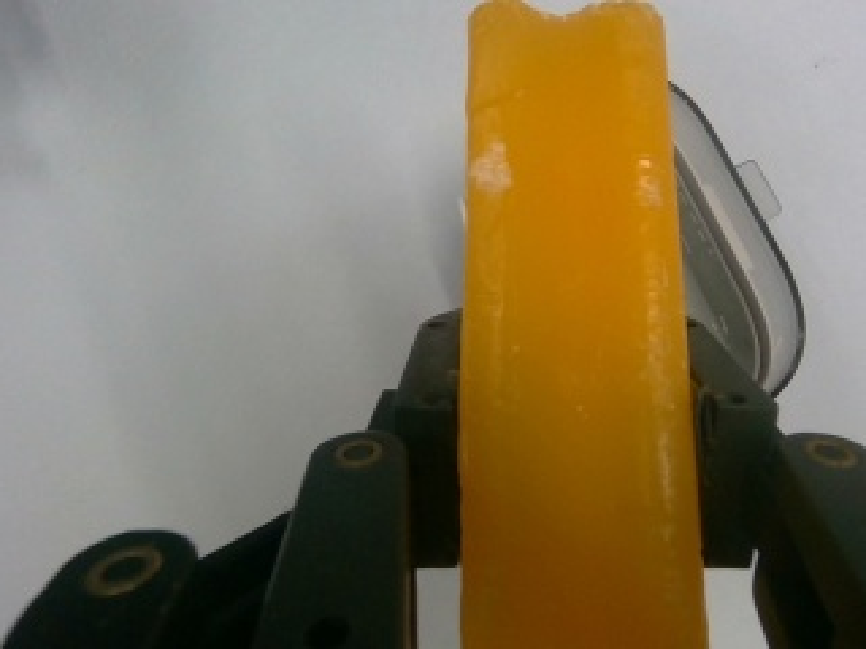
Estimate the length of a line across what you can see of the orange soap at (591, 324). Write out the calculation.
Actual size: about 2.9 cm
Edges: (463, 327), (682, 322)
Size in pixels = sqrt((682 - 463)^2 + (327 - 322)^2) = 219 px
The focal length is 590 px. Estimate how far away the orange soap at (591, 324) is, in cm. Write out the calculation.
Distance = focal length * actual size / size in pixels = 590 * 2.9 / 219 = 7.8 cm
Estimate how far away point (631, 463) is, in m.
0.07
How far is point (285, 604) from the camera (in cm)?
5.0
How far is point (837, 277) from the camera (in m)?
0.24
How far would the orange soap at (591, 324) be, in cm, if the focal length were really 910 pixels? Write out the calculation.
Distance = focal length * actual size / size in pixels = 910 * 2.9 / 219 = 12.1 cm
